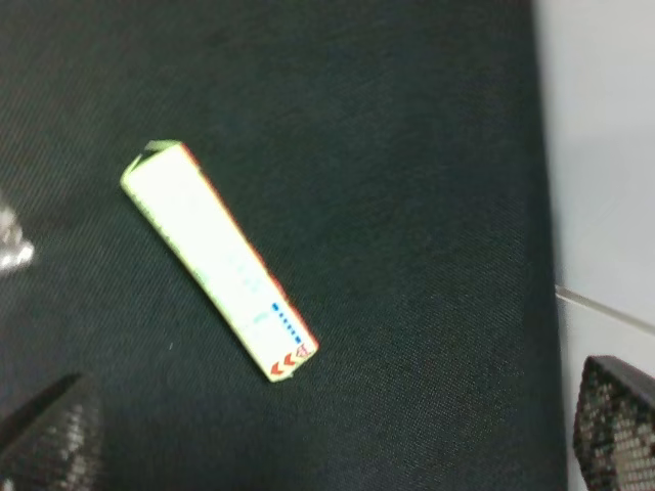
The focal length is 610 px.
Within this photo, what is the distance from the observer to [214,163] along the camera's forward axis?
0.968 ft

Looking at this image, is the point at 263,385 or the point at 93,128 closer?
the point at 93,128

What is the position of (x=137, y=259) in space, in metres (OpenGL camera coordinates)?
(-0.089, -0.004, -0.292)

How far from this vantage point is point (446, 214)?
1.156ft

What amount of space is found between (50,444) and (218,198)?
214mm

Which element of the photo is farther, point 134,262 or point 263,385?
point 263,385

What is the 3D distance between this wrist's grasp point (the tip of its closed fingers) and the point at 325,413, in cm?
24.2

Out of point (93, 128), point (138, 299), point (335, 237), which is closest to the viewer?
point (93, 128)

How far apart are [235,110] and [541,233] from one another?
205 mm

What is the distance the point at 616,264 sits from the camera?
0.360 m

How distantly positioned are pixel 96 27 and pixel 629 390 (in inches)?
9.71

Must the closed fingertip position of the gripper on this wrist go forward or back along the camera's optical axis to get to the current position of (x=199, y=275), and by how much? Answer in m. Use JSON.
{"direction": "forward", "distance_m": 0.168}

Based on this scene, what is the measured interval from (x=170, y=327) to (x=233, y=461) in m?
0.087

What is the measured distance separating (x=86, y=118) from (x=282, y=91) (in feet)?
0.297

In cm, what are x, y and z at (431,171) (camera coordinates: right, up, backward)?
(5.9, 4.4, -34.2)

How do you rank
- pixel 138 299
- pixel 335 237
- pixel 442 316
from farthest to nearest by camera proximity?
pixel 442 316 → pixel 335 237 → pixel 138 299

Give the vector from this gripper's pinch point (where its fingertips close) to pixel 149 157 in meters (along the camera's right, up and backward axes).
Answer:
(-0.082, 0.072, -0.154)

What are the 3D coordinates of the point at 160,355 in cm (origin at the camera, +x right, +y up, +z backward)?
(-8.2, -5.2, -30.8)

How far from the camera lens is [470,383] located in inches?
15.31

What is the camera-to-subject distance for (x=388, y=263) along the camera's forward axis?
1.133 feet

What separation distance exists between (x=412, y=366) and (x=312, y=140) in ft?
0.490

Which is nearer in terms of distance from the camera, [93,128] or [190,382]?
[93,128]

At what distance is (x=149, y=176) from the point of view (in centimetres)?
26.9

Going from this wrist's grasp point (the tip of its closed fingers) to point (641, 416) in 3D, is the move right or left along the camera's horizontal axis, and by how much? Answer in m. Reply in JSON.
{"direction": "right", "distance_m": 0.045}

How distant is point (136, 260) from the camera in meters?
0.292

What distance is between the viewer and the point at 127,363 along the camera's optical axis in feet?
0.993

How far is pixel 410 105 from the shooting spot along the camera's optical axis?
0.328 metres
